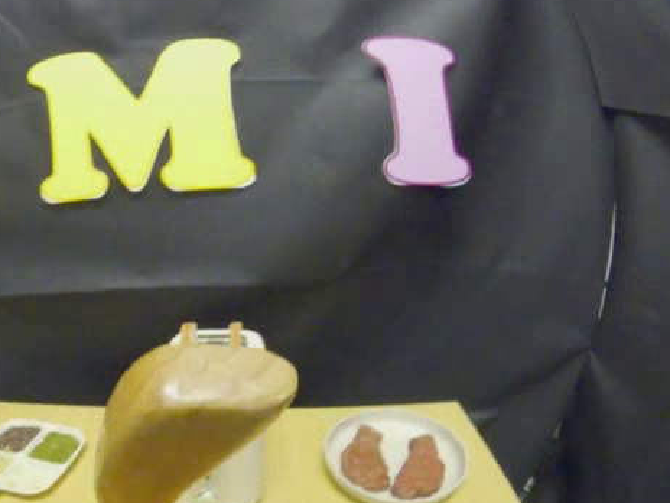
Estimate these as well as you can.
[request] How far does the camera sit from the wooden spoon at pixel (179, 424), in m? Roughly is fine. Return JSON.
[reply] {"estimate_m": 0.08}
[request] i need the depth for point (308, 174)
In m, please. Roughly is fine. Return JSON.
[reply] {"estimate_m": 0.78}
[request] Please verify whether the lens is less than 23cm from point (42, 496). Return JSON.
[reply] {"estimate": false}
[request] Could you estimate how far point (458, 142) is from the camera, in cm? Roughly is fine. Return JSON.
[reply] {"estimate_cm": 83}
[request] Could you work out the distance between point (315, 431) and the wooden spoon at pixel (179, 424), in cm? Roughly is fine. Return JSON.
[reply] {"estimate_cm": 63}
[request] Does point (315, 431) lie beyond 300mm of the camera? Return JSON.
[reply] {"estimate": true}
